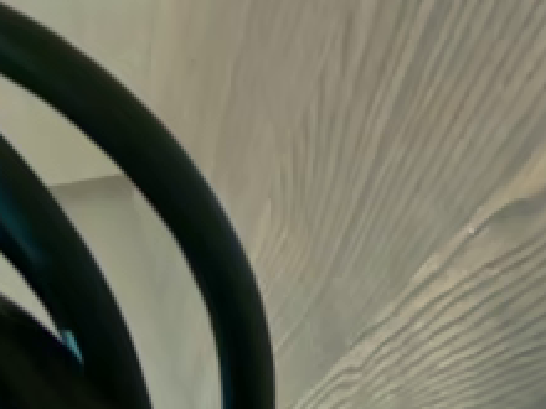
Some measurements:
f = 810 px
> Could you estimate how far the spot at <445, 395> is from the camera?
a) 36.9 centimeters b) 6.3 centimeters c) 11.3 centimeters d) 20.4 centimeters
a)
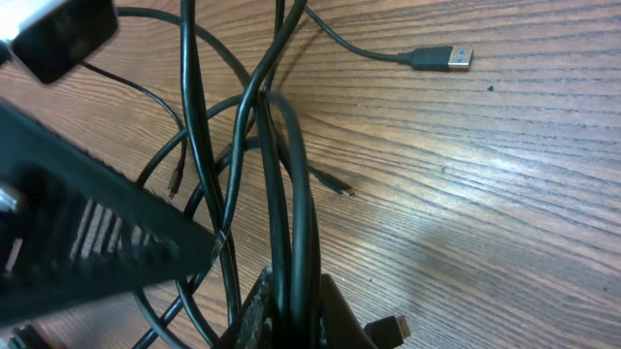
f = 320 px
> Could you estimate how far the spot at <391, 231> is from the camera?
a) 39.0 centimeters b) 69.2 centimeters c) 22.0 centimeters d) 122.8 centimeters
c)
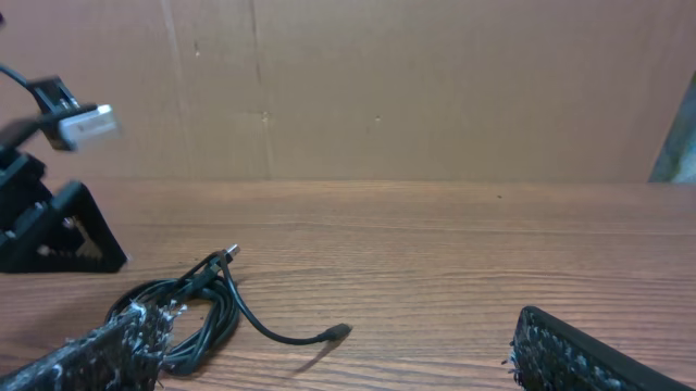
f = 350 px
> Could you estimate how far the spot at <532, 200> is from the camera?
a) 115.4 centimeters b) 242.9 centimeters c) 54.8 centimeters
c)
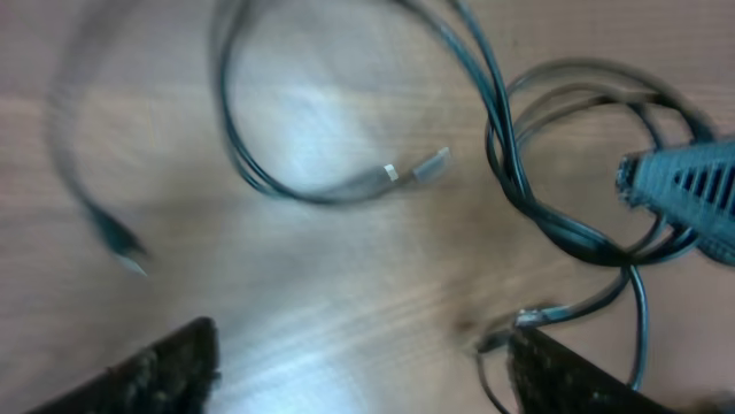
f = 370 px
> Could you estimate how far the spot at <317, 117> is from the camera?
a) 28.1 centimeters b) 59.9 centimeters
a)
